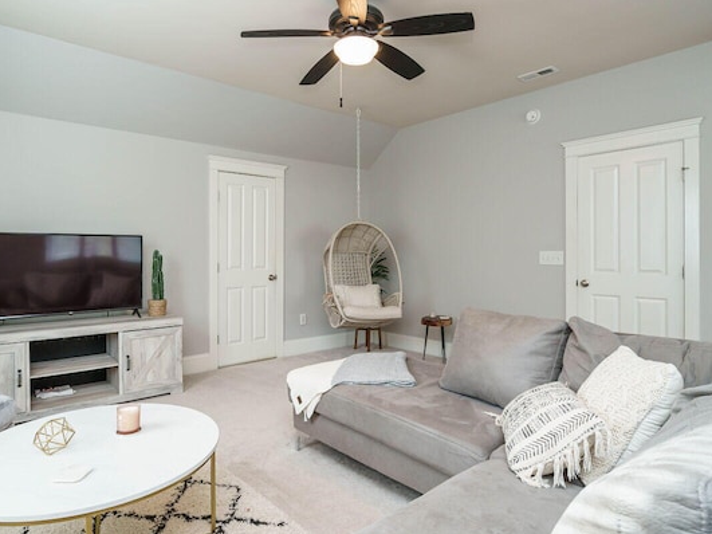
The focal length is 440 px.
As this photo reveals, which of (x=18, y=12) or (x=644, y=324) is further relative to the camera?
(x=644, y=324)

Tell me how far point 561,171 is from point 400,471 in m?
3.26

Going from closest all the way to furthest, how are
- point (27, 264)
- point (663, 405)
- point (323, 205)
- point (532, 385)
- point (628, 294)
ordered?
1. point (663, 405)
2. point (532, 385)
3. point (27, 264)
4. point (628, 294)
5. point (323, 205)

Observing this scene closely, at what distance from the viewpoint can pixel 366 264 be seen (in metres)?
5.51

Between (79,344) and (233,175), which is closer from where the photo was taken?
(79,344)

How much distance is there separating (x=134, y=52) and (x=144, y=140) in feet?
3.30

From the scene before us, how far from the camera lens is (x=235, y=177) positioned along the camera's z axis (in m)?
4.66

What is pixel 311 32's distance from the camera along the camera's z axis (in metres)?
2.25

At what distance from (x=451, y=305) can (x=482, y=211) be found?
3.62 ft

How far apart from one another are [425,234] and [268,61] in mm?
2738

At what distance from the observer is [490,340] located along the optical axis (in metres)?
2.21

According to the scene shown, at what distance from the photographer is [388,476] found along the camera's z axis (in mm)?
2264

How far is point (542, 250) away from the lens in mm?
4299

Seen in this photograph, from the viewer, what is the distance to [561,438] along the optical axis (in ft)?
4.79

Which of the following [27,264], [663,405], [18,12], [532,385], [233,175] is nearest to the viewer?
[663,405]

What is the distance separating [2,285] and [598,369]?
3819 millimetres

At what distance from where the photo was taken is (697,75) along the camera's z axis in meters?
3.35

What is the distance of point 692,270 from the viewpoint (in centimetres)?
344

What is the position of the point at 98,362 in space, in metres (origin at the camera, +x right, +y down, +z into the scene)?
(-2.05, 0.76, 3.40)

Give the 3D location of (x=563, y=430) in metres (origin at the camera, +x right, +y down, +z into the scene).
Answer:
(0.66, 0.52, 1.47)

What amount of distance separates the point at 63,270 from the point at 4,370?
0.84 metres

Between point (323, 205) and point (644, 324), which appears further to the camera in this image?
point (323, 205)

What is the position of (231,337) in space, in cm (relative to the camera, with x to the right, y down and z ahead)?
(-135, 76, 469)
